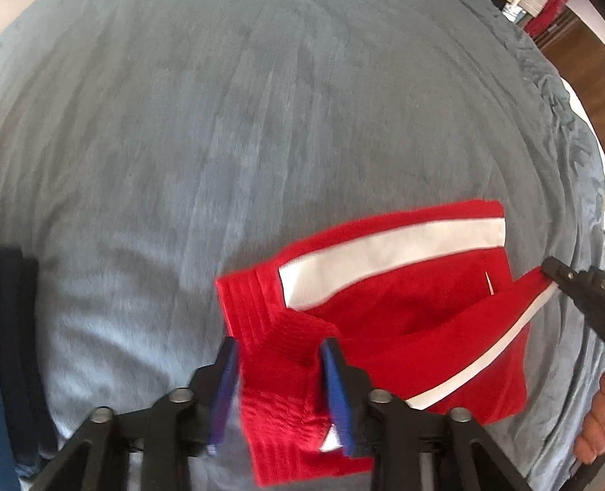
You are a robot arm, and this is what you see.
**Question:** So how far away from us is pixel <315, 90> in this picture? Reply in plain English.
**Answer:** The range from the camera to pixel <315, 90> is 22.0 cm.

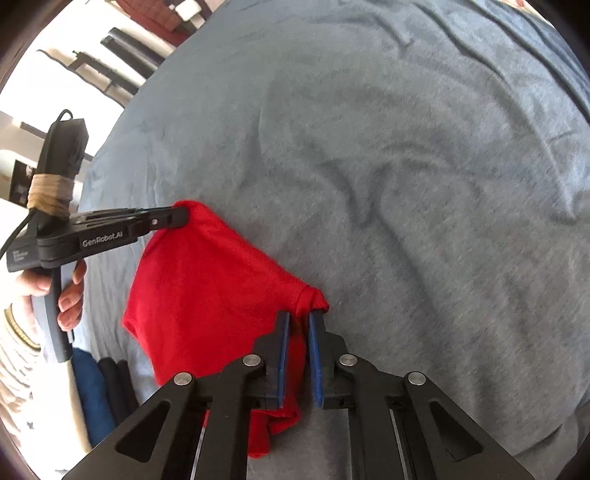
**Question:** So how far away from us is pixel <255, 198> in this picture? Reply in plain English.
**Answer:** The range from the camera to pixel <255, 198> is 15.6 cm.

